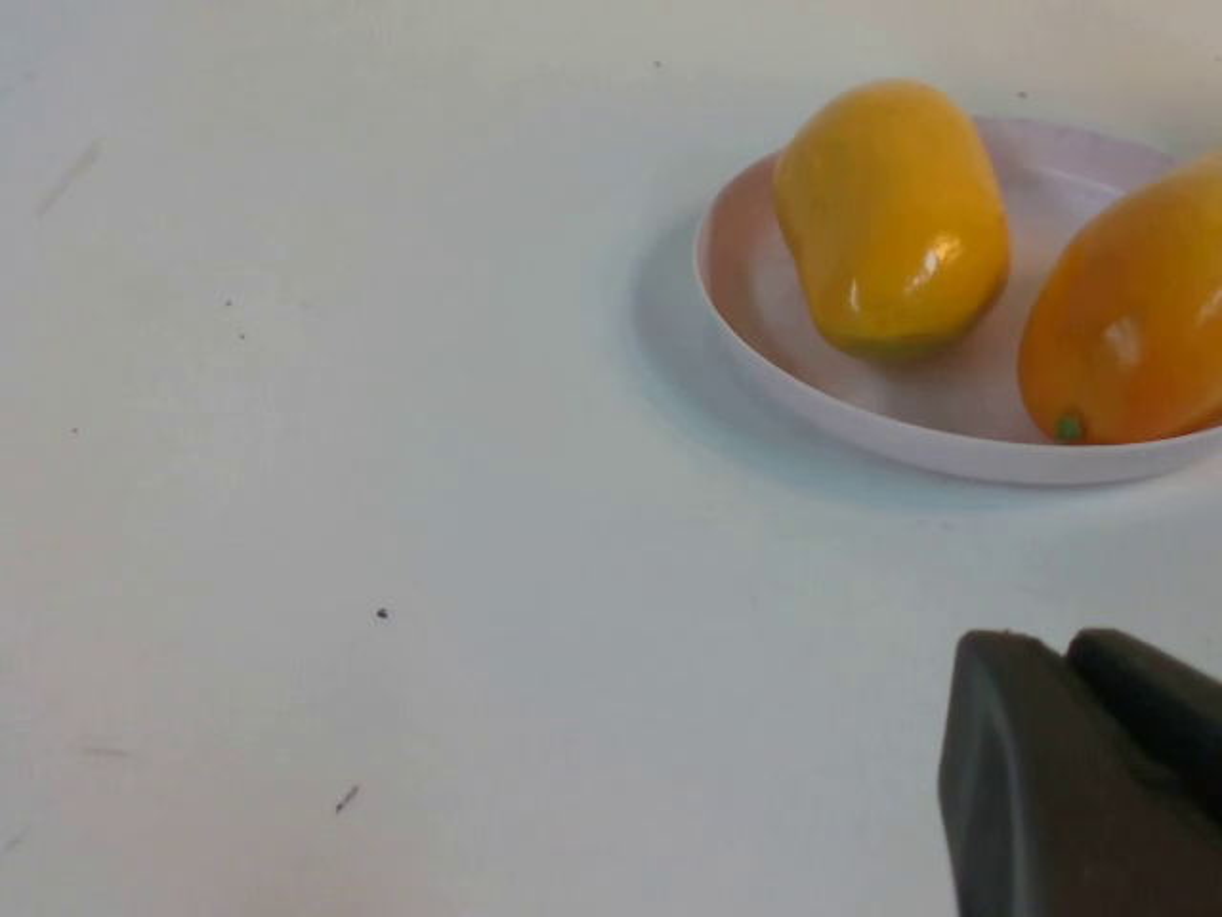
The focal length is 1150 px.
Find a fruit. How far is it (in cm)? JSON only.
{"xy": [884, 186], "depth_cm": 30.5}
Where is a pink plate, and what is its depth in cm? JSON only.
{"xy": [948, 415], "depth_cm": 32.1}
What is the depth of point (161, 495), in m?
0.319
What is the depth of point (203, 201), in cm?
43.5
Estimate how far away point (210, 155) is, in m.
0.461
